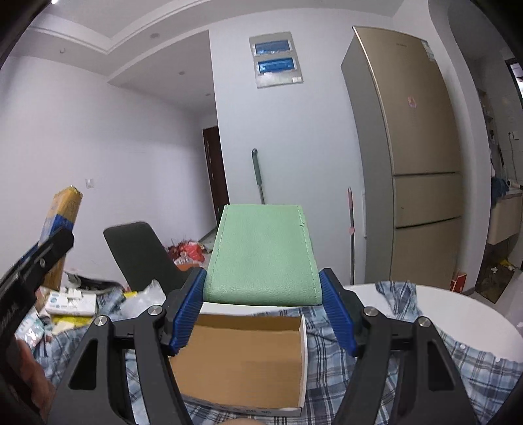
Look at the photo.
How wide does the light green leather pouch measure? No need to be exact.
about 7 centimetres
What is the distance between the camera and the gold fridge? No need to be exact.
about 68 centimetres
So how far away from us is the light green leather pouch in this picture? No need to be exact.
about 13 centimetres
